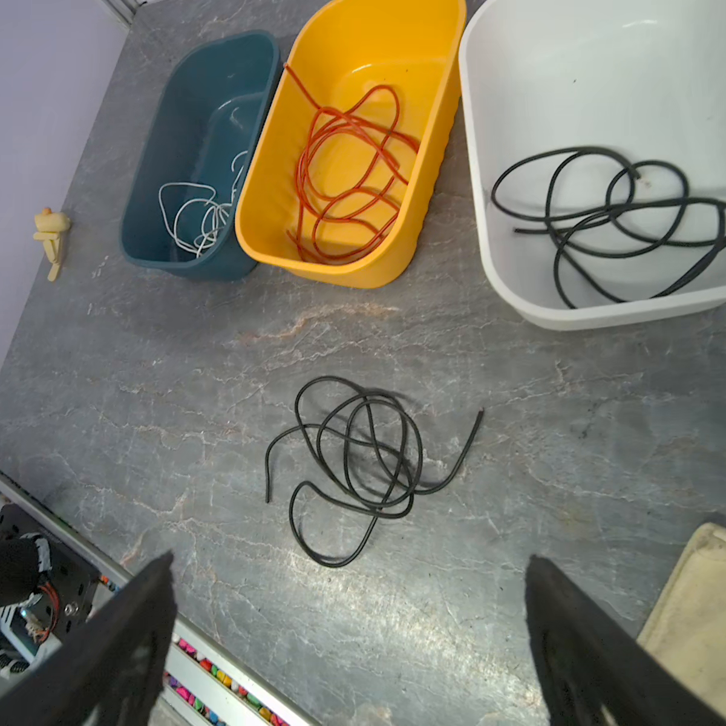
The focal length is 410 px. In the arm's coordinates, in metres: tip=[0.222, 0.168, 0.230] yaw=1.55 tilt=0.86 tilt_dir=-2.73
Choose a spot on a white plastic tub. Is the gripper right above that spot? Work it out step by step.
White plastic tub: at (674, 81)
Where the gripper would land: (480, 513)
Error right in the image ≈ 0.161 m
Error up in the image ≈ 0.274 m
Image right, in the arm's axes = (cos(yaw), sin(yaw)) = (cos(1.55), sin(1.55)) = (0.021, 1.000)
Image up, in the arm's axes = (-sin(yaw), cos(yaw)) = (-1.000, 0.021)
Move = error right * image right + error up * image up = 0.161 * (0.021, 1.000) + 0.274 * (-1.000, 0.021) = (-0.271, 0.167) m
New position = tip + move = (0.222, 0.168) + (-0.271, 0.167) = (-0.049, 0.335) m
Length of the move = sqrt((-0.271)^2 + 0.167^2) = 0.318 m
Lined up (within 0.02 m)? 0.318 >= 0.02, so no
